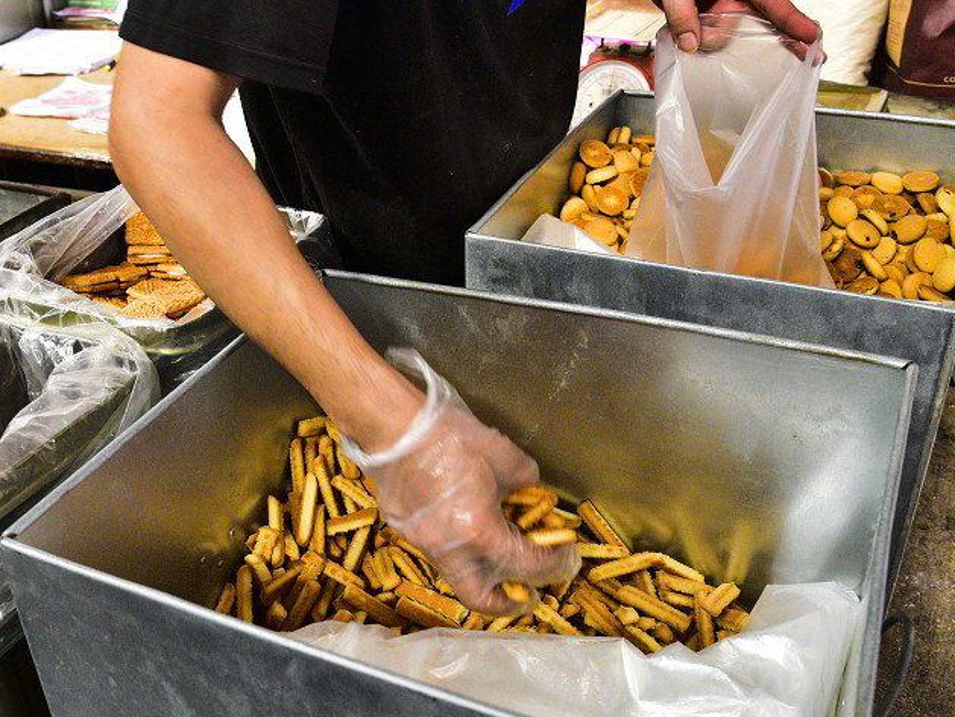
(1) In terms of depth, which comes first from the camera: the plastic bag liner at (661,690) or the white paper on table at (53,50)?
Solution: the plastic bag liner
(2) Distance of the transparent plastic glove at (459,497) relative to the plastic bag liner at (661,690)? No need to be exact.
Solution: 15 centimeters
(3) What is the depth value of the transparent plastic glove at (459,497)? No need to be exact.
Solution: 63 centimeters
